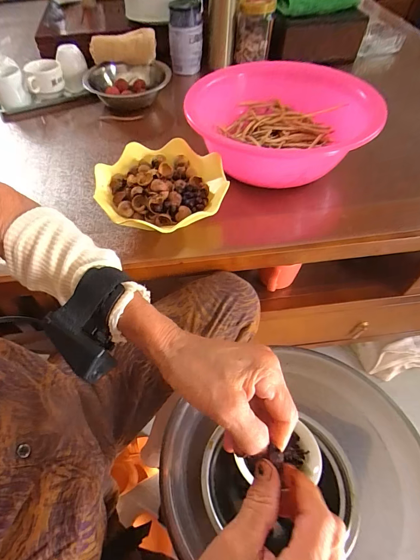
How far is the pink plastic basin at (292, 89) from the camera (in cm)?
56.4
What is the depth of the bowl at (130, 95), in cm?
75.1
